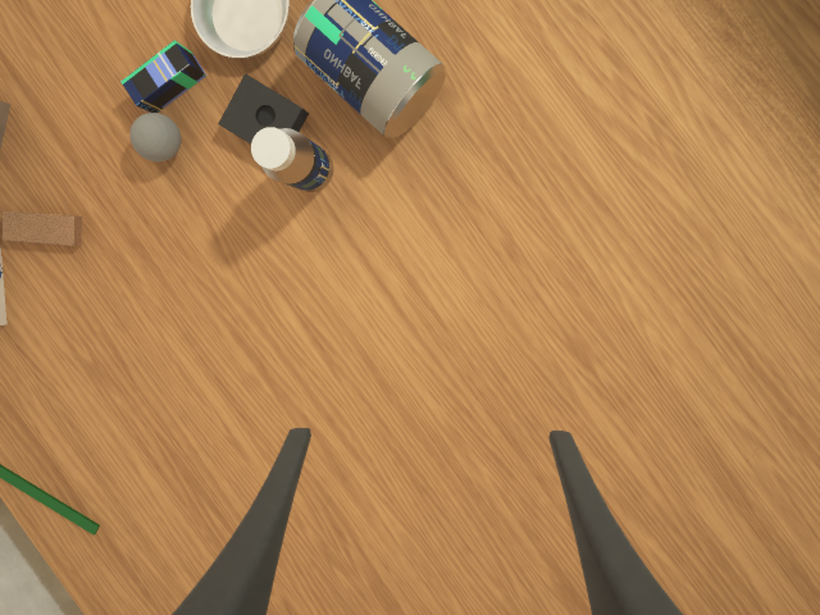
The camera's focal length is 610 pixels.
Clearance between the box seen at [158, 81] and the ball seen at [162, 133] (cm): 0.7
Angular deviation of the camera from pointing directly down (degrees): 8
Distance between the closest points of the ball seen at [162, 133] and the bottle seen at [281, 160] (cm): 9.8
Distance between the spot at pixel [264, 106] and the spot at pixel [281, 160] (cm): 11.9
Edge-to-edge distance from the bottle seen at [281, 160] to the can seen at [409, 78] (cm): 4.4
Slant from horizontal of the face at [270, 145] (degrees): 0
